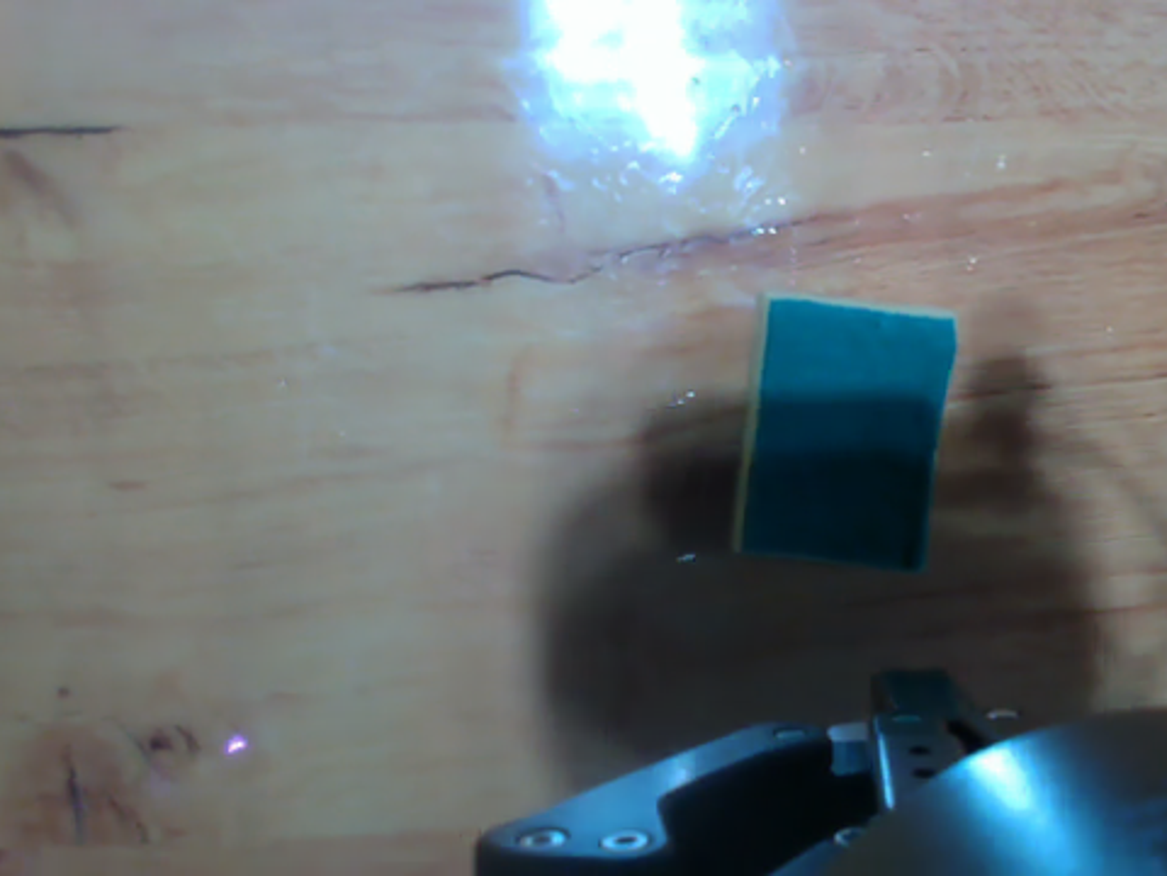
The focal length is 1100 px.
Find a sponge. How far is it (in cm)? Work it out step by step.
Location: (852, 361)
Opposite edges: (831, 559), (859, 305)
Size in pixels = sqrt((859 - 831)**2 + (559 - 305)**2) = 256 px
Physical size ~ 9.9 cm
Distance = focal length * physical size / size in pixels = 1100 * 9.9 / 256 = 42.5 cm
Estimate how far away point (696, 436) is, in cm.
41.8
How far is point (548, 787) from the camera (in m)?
0.442
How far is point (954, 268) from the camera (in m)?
0.412
